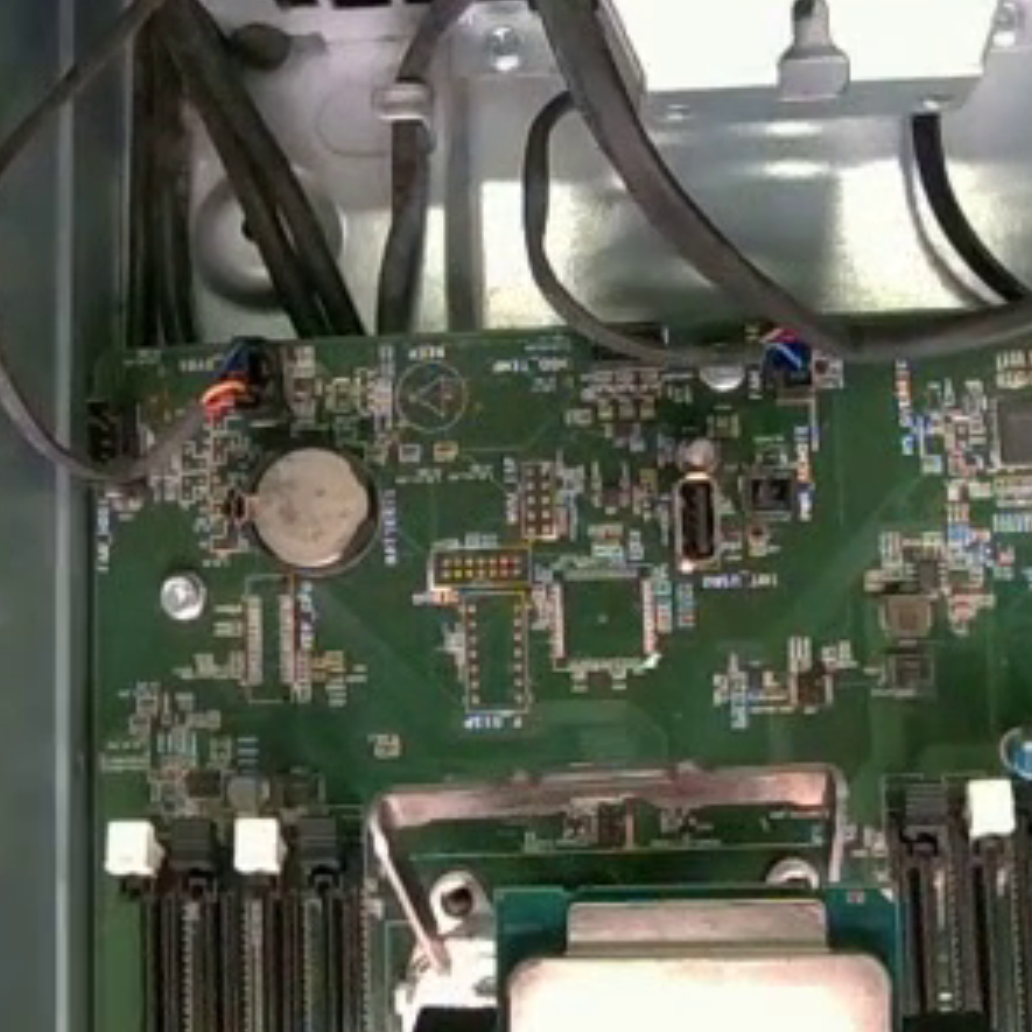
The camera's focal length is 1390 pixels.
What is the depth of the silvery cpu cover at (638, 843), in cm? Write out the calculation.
Physical size ~ 7.6 cm
Edges: (378, 887), (840, 810)
Size in the image = sqrt((840 - 378)**2 + (887 - 810)**2) = 468 px
Depth = focal length * physical size / size in the image = 1390 * 7.6 / 468 = 22.6 cm
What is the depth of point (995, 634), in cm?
23.2
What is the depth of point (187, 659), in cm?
23.7
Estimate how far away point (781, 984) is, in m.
0.15
